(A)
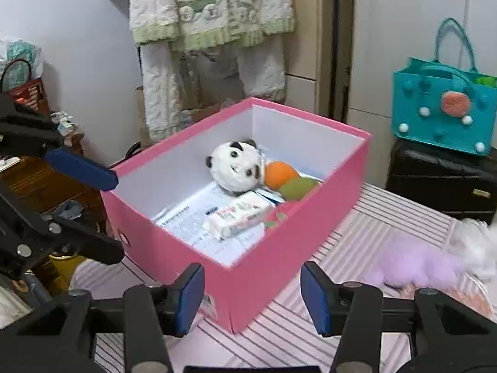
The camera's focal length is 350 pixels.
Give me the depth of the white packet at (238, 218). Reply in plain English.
Estimated at 44.2 centimeters.

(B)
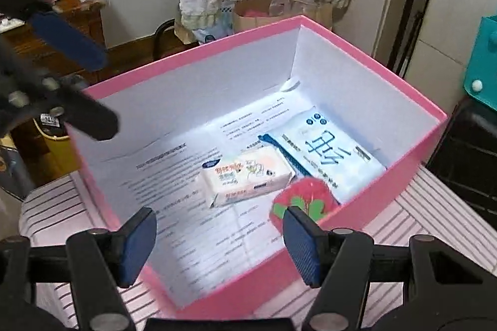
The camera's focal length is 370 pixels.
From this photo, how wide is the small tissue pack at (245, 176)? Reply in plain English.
Roughly 4.6 centimeters.

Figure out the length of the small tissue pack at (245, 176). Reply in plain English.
8.7 centimeters, roughly.

